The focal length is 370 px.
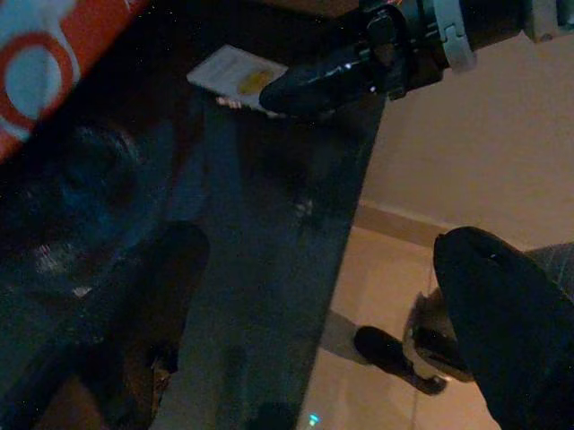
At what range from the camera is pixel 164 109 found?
26.0 centimetres

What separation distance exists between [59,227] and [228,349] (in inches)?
4.96

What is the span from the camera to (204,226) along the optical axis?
220 millimetres

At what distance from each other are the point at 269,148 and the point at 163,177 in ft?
0.236

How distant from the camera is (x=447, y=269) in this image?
3.65 inches

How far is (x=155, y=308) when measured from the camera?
2.77 inches

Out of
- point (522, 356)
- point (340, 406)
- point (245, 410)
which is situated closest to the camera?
point (522, 356)

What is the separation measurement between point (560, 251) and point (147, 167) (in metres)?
0.311

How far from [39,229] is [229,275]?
118mm

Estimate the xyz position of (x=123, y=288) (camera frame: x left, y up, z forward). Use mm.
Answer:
(30, -14, 66)

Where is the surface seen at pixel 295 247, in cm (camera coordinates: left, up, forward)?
(-0.4, -2.0, 21.7)

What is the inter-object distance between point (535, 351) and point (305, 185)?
0.182m

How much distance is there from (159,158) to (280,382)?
0.158 metres

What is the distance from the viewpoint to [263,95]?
0.252m

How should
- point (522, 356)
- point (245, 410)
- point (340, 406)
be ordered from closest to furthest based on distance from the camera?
point (522, 356), point (245, 410), point (340, 406)

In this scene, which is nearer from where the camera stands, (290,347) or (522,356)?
(522,356)

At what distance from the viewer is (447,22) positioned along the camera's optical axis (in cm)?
18.1

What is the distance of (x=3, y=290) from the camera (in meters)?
0.198

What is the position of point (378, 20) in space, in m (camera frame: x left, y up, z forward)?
(-0.045, 0.099, 0.184)

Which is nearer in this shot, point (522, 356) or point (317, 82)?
point (522, 356)

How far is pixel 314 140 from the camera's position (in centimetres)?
25.1

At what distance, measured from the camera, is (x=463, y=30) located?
7.13 inches

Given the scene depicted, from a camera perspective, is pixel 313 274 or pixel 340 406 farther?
pixel 340 406
